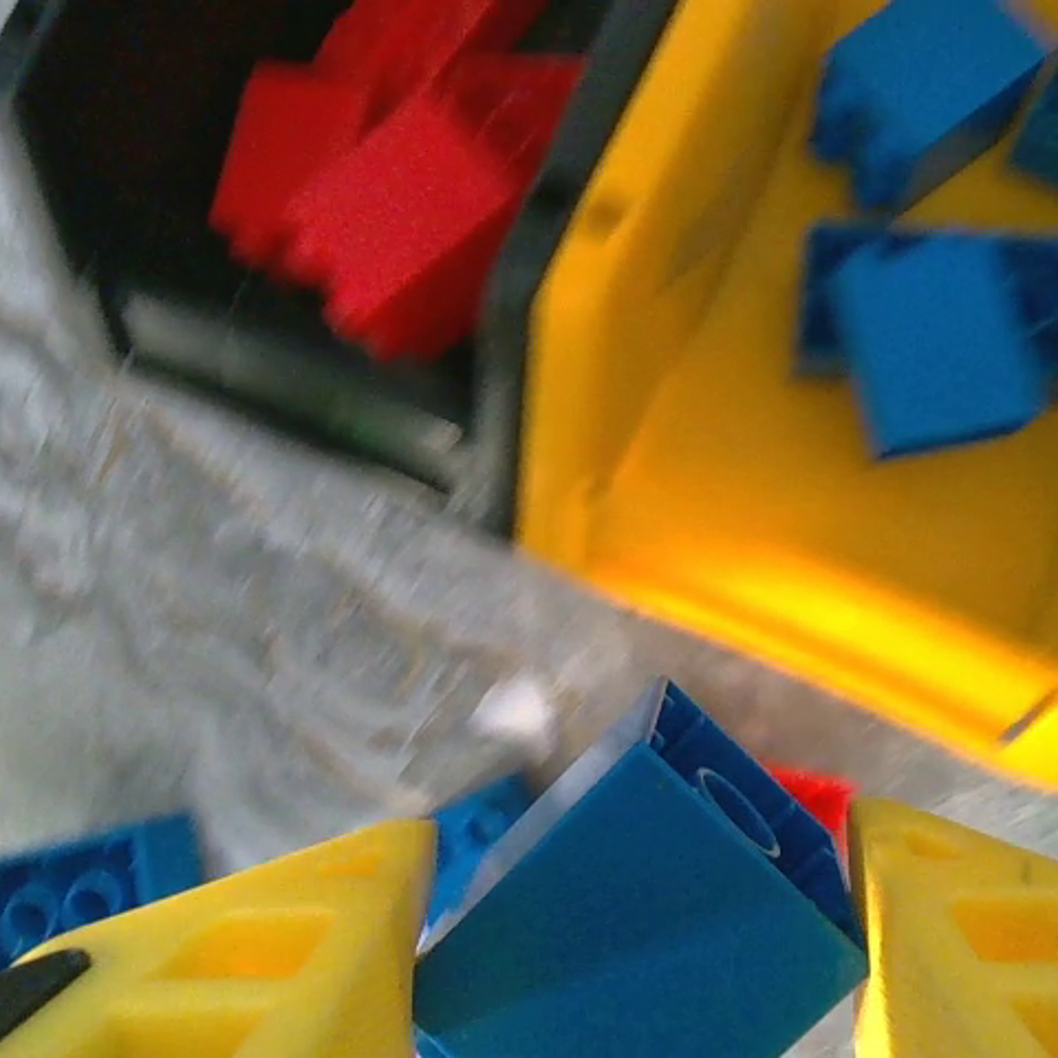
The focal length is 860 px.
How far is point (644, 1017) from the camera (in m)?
0.086
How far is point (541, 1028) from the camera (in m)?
0.087
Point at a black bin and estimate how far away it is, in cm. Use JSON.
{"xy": [115, 93], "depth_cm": 17.9}
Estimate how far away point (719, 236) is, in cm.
19.2
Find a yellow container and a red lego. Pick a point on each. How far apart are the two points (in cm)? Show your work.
Yellow container: pixel (1021, 596), depth: about 19.6 cm
Red lego: pixel (300, 120), depth: about 20.1 cm
Gap in the image plane: about 20.1 cm
Depth gap = 20.1 - 19.6 = 0.5 cm
Distance = sqrt(gap in the image plane^2 + depth gap^2) = sqrt(20.1^2 + 0.5^2) = 20.1 cm
